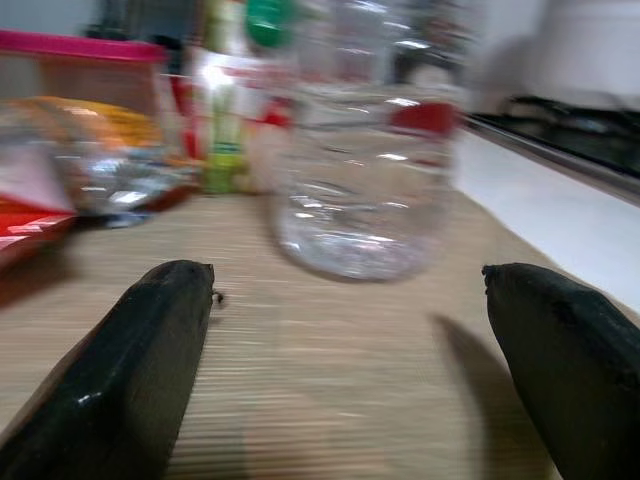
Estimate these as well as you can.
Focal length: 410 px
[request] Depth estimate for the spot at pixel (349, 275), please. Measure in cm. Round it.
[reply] Somewhere near 14cm.
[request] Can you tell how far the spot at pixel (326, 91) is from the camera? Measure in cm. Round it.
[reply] Estimated at 13cm.
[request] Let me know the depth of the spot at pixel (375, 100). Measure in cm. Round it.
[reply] Maybe 12cm.
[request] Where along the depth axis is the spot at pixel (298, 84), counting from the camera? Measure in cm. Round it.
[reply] That's 14cm.
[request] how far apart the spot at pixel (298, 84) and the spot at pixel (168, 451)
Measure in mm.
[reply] Straight line: 113mm.
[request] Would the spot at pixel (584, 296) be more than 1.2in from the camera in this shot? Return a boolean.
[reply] true
